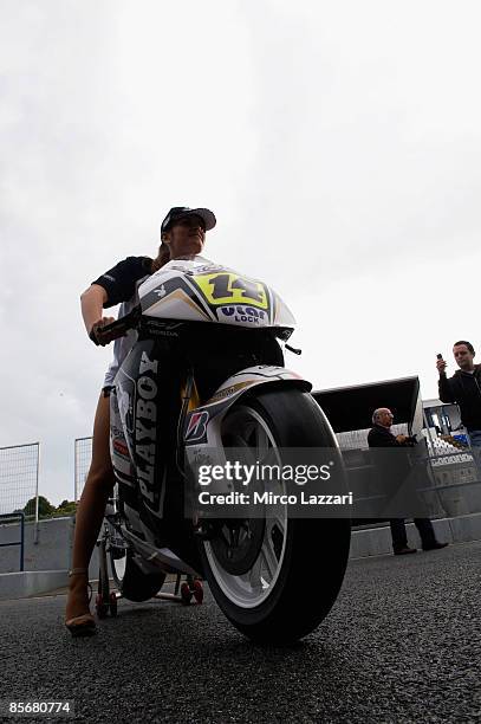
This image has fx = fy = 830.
1. Which is farther out, the white racing motorcycle located at (193, 424) or the paddock stand located at (115, 595)? Return JSON.
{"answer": "paddock stand"}
2. farther from camera: point (182, 382) or the black cap located at (188, 212)? Return JSON.
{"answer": "black cap located at (188, 212)"}
3. Which of point (143, 392) and the woman located at (101, 469) is at the greater distance from the camera? Return JSON.
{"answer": "woman located at (101, 469)"}
4. Need the closer of point (127, 273) and point (287, 457) to the camera. Return JSON.
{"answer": "point (287, 457)"}
